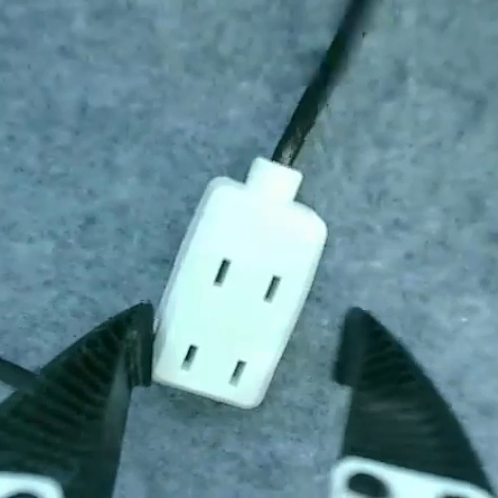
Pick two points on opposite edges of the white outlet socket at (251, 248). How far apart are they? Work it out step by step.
Actual span ≈ 5.3 cm
Edges: (199, 394), (282, 164)
Span in the image = √((282 - 199)² + (394 - 164)²) = 245 px
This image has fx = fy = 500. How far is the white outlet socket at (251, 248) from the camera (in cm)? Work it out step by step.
Depth = focal length · actual span / span in the image = 500 · 5.3 / 245 = 10.8 cm
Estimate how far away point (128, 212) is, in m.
0.127
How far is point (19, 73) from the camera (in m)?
0.124
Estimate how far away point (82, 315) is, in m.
0.136
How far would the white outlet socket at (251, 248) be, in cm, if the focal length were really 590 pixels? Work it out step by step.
Depth = focal length · actual span / span in the image = 590 · 5.3 / 245 = 12.8 cm
